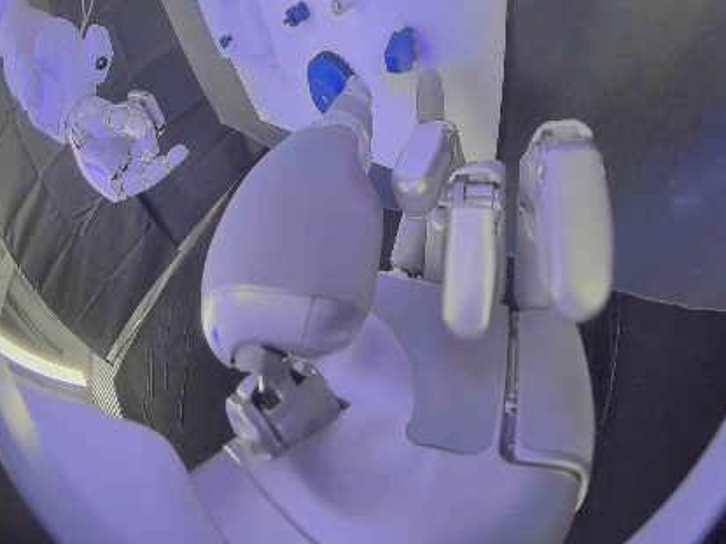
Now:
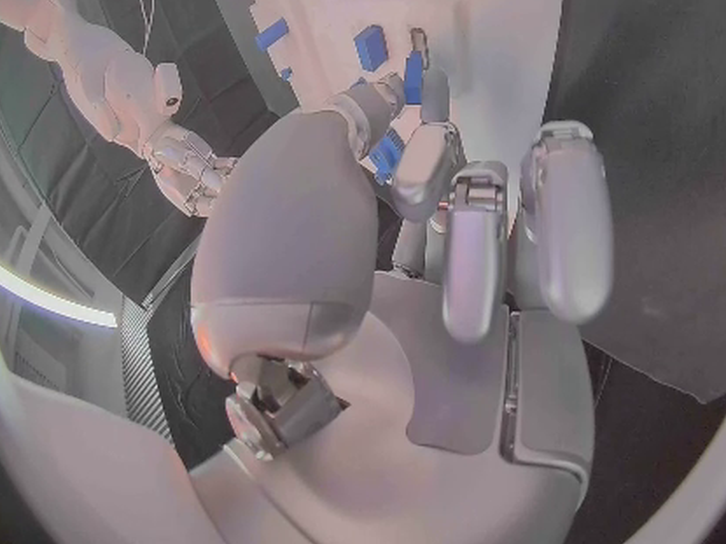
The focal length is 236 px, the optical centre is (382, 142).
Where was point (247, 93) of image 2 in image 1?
[204, 118]
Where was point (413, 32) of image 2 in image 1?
out of view
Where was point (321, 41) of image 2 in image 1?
out of view
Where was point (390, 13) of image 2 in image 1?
out of view
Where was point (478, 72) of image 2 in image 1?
out of view
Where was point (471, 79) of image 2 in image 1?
out of view
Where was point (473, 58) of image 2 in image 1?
out of view
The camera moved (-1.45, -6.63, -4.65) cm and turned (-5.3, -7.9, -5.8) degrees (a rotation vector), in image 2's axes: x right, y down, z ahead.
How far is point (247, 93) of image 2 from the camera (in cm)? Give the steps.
Same point in image 1: (204, 118)
Lens distortion: too large to triangulate
Depth by eye ≈ 114.7 cm
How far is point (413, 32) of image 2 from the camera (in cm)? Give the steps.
Same point in image 1: out of view, so can't triangulate
Depth by eye ≈ 13.8 cm
